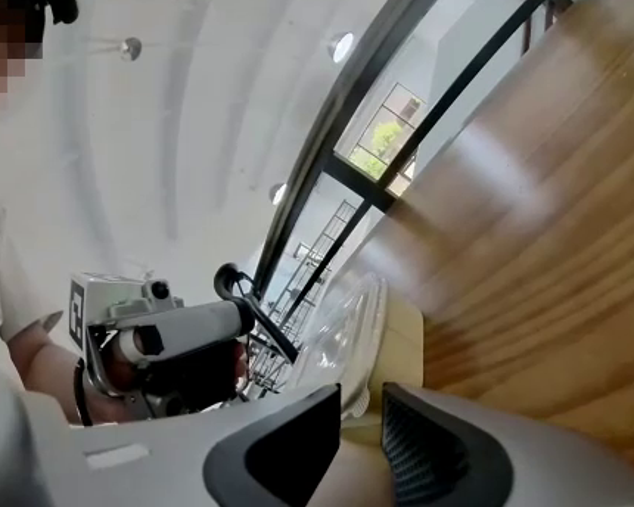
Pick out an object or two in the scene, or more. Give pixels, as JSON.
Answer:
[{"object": "clear lid", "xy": [345, 327]}]

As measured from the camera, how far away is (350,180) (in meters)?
0.639

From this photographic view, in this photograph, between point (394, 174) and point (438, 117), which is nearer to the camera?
point (438, 117)

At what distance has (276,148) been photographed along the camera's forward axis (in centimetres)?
609.5

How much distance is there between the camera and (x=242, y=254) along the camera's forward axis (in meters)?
7.143

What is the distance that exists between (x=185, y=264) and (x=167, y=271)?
549 mm

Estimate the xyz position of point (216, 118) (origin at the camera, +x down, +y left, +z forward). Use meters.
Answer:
(-2.553, 1.981, 3.914)

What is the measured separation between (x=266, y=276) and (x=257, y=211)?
6.327 meters

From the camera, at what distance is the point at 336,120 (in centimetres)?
55.1

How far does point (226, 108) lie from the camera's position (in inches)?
154.31

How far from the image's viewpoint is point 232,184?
569.2 centimetres

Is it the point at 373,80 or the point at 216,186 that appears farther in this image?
the point at 216,186

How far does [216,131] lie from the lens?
4.145 m

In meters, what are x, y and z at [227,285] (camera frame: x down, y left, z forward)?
(0.129, 0.380, 0.935)

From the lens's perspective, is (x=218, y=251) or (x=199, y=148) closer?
(x=199, y=148)

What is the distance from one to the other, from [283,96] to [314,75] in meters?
1.027

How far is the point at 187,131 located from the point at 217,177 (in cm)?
156.7

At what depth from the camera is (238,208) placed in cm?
640.6
